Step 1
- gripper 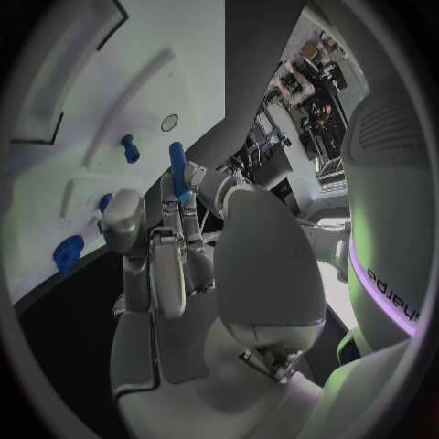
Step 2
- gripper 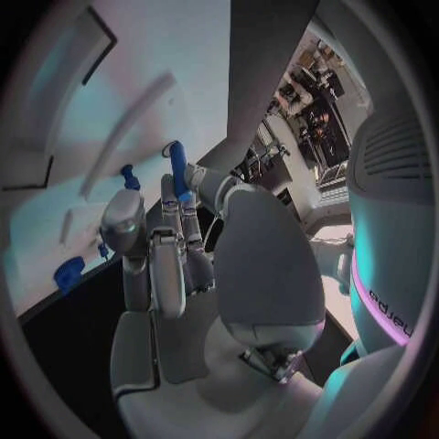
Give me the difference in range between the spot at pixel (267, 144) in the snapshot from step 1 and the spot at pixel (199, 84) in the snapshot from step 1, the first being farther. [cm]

123.7

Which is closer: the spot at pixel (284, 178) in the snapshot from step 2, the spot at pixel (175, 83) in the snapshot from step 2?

spot at pixel (175, 83) in the snapshot from step 2

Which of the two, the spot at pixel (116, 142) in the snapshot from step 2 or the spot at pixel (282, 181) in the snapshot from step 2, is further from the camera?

spot at pixel (282, 181) in the snapshot from step 2

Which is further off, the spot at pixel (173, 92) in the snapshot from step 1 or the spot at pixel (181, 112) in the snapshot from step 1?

spot at pixel (181, 112) in the snapshot from step 1

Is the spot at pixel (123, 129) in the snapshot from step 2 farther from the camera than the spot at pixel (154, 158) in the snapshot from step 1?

no

